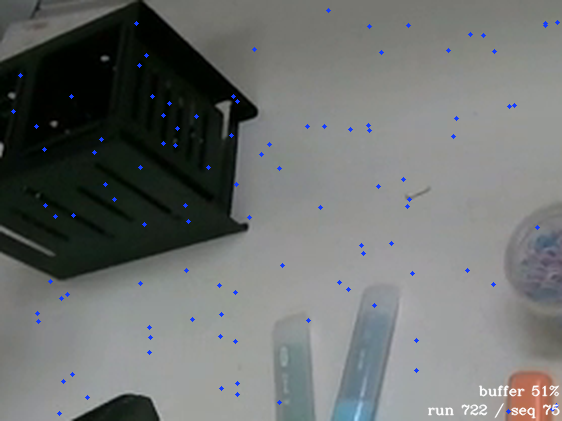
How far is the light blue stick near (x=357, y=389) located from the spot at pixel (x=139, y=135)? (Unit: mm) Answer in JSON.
{"estimate_mm": 203}
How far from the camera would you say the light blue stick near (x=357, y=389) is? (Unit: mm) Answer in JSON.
{"estimate_mm": 453}
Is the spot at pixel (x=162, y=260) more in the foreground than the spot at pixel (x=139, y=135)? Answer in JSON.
{"estimate": false}
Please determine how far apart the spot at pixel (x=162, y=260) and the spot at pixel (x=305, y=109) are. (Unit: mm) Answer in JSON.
{"estimate_mm": 155}
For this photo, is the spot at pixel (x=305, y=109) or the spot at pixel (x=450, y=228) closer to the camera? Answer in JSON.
{"estimate": "spot at pixel (x=450, y=228)"}
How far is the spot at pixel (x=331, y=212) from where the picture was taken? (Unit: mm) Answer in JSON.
{"estimate_mm": 543}
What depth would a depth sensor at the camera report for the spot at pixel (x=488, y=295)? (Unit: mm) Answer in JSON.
{"estimate_mm": 446}
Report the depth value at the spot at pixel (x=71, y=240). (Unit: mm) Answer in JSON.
{"estimate_mm": 597}
